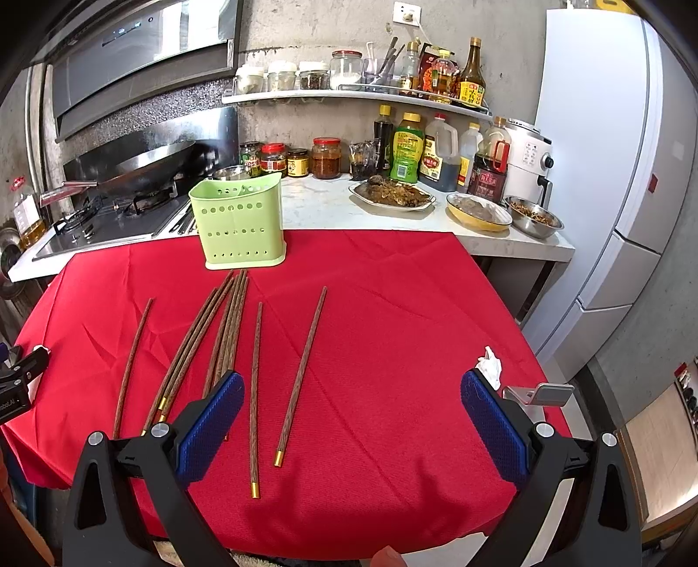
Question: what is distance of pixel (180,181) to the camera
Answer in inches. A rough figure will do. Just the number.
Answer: 25

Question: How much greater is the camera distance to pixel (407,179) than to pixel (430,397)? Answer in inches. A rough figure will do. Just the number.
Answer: 21

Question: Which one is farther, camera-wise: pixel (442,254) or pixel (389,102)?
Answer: pixel (389,102)

